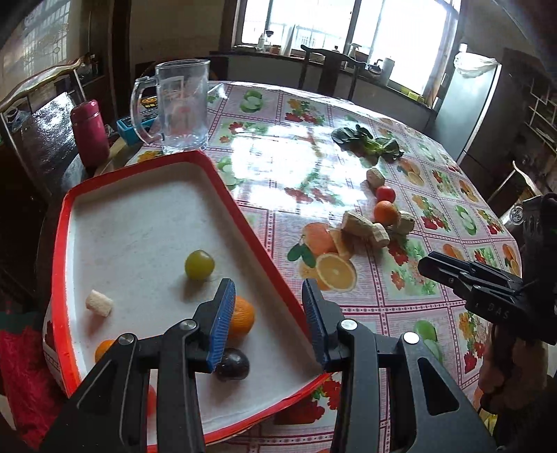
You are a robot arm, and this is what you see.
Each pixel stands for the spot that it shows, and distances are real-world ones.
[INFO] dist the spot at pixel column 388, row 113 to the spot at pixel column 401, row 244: 1.66 m
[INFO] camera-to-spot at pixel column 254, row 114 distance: 0.41 m
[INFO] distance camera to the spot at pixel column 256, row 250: 0.20 m
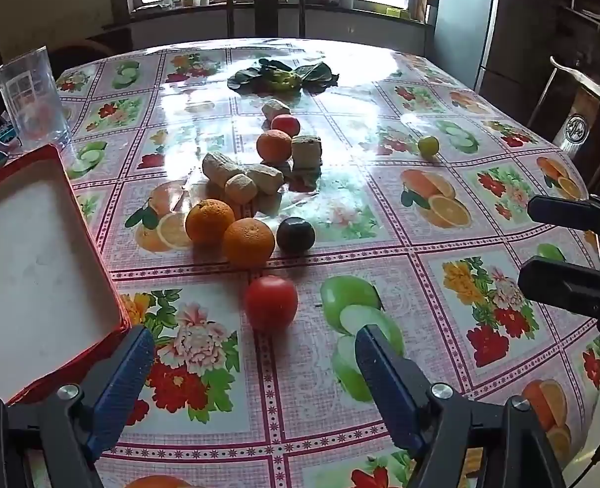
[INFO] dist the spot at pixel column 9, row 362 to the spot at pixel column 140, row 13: 1.76 m
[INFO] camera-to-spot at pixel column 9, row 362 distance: 0.12 m
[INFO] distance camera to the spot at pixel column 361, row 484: 0.12 m
